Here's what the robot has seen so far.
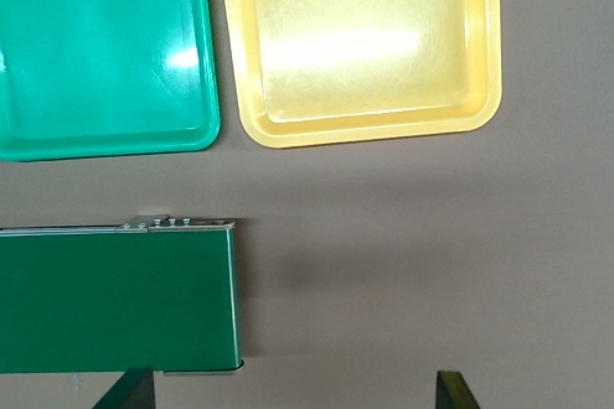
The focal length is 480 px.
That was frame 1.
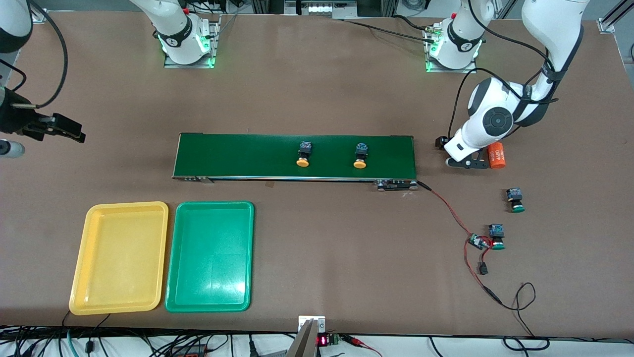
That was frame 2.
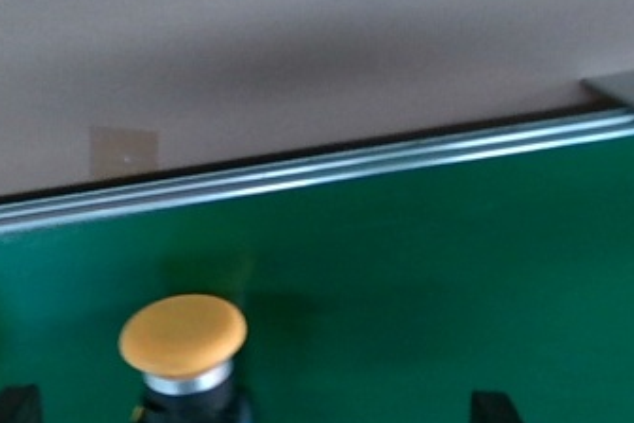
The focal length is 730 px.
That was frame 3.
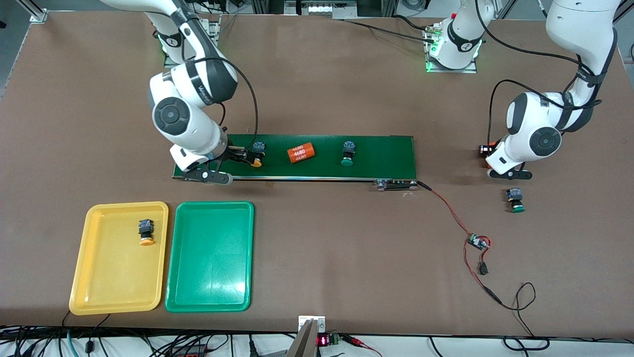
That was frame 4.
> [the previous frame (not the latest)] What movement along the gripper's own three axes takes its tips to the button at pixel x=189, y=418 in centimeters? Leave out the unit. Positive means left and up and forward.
[+2.6, -3.1, +5.8]
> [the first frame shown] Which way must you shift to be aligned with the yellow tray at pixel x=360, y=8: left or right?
right
